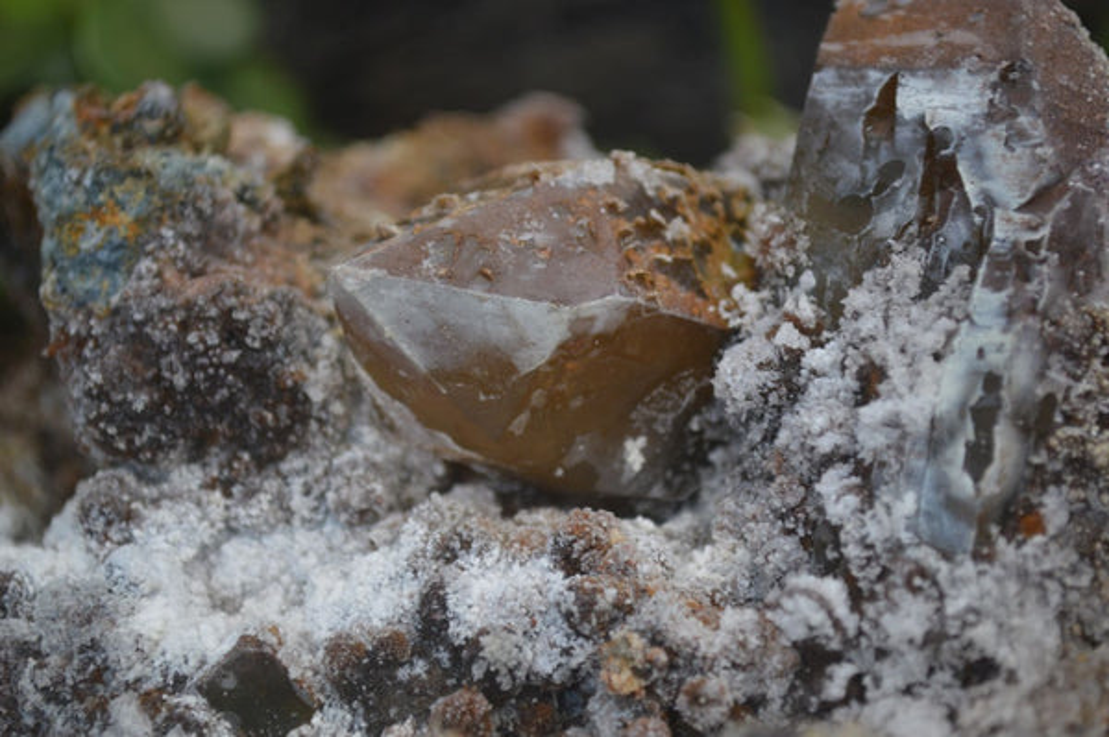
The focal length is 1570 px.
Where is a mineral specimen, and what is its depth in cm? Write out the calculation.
Location: (555, 320)
Edge pixels: (355, 353), (747, 276)
Span in the image = sqrt((747 - 355)^2 + (353 - 276)^2) = 399 px
True span: about 3.0 cm
Distance = focal length * true span / span in the image = 1570 * 3.0 / 399 = 11.8 cm
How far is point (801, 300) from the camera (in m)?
0.118
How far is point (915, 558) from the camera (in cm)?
10.6
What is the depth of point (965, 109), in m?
0.113
